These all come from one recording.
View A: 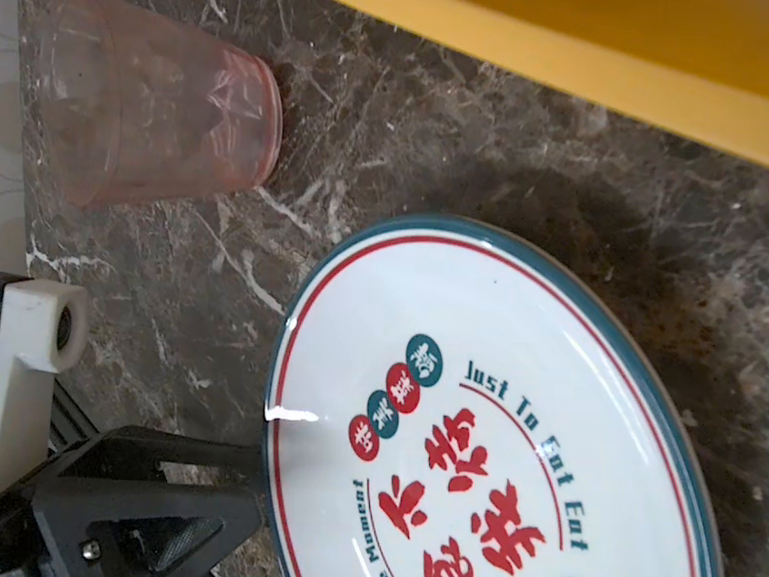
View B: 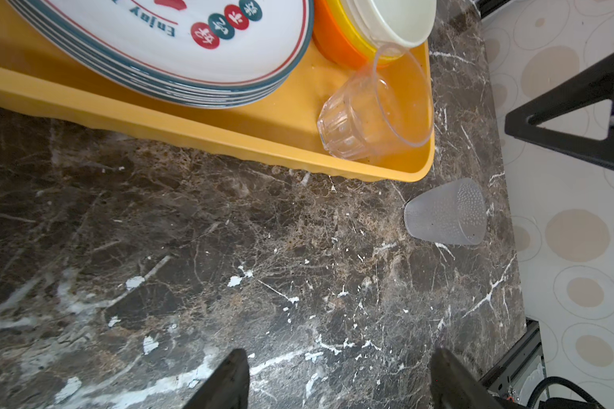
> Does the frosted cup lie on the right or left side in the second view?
right
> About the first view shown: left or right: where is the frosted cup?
left
